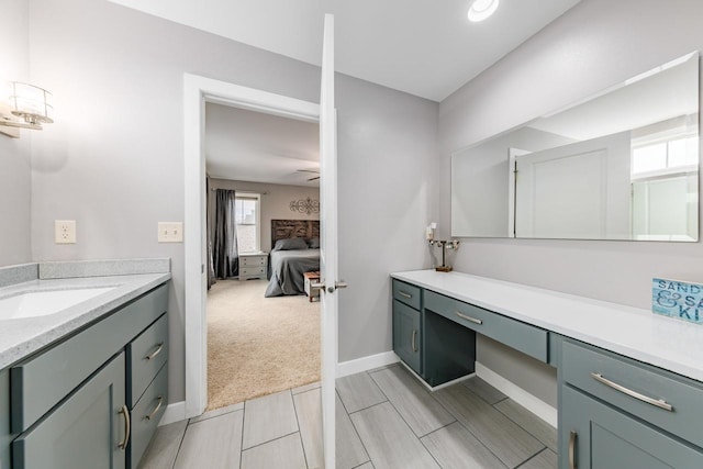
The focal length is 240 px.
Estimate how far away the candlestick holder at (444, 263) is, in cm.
205.1
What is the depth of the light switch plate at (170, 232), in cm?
140.7
